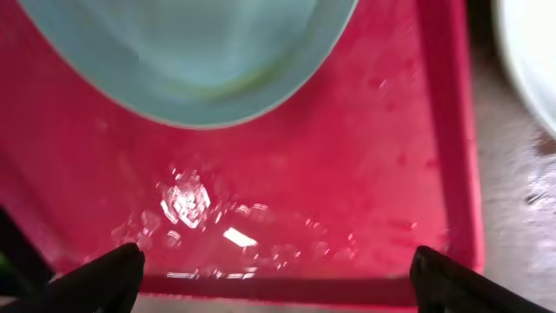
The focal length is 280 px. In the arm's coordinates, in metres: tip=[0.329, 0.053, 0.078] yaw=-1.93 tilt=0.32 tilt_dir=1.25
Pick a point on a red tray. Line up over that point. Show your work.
Red tray: at (292, 201)
Where the gripper would land: (320, 157)
Gap right in the picture ~ -0.017 m
Gap up in the picture ~ -0.035 m
Picture right, in the arm's axes = (cos(yaw), sin(yaw)) = (cos(-1.93), sin(-1.93)) = (-0.352, -0.936)
Picture up, in the arm's axes = (-sin(yaw), cos(yaw)) = (0.936, -0.352)
Move = gap right * picture right + gap up * picture up = -0.017 * (-0.352, -0.936) + (-0.035) * (0.936, -0.352) = (-0.027, 0.028) m
Goal = tip + move = (0.329, 0.053) + (-0.027, 0.028) = (0.302, 0.081) m
Distance to move = sqrt((-0.027)**2 + 0.028**2) = 0.039 m
Already lined up (within 0.02 m)? 0.039 >= 0.02, so no
